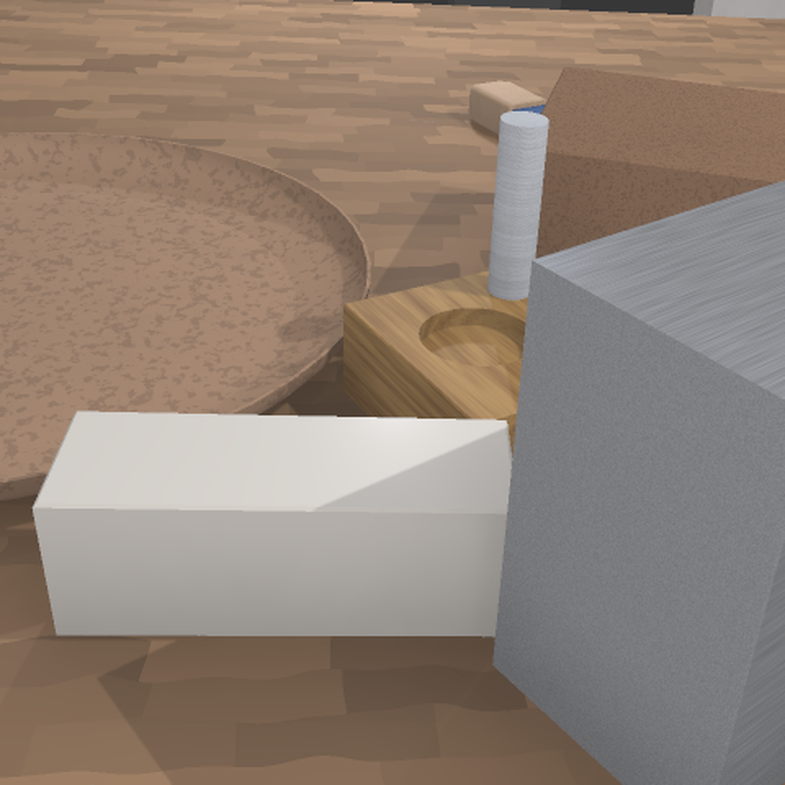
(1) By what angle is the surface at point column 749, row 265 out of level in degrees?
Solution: 0
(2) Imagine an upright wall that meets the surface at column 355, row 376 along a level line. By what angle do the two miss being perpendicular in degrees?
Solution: 90
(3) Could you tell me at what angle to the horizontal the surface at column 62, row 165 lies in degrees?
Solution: 26
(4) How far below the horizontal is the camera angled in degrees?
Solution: 32
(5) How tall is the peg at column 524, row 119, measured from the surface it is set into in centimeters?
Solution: 6
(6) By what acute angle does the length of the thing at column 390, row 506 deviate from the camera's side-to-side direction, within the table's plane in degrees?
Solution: 0
